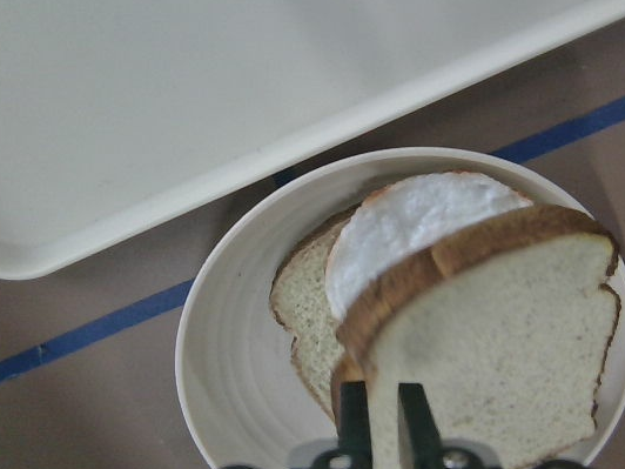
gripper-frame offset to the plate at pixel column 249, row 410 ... 5.6 cm to the left, 4.0 cm down, 9.3 cm forward
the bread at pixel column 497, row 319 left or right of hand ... right
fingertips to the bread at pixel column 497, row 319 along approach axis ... 3.1 cm
